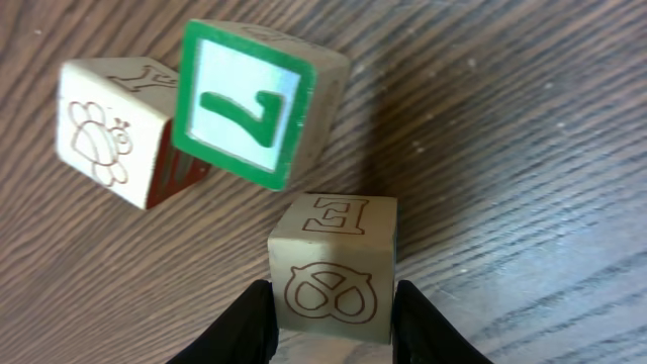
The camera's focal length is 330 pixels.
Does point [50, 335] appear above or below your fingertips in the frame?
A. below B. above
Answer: A
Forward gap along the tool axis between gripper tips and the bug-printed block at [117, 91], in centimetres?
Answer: 0.9 centimetres
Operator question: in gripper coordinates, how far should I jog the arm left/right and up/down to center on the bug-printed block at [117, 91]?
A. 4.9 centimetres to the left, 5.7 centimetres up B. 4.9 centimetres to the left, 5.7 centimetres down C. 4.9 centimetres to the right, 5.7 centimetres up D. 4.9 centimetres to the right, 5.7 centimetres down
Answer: A
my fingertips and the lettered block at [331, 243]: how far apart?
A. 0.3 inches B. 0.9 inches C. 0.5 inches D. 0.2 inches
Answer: B
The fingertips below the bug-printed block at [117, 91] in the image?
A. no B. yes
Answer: B
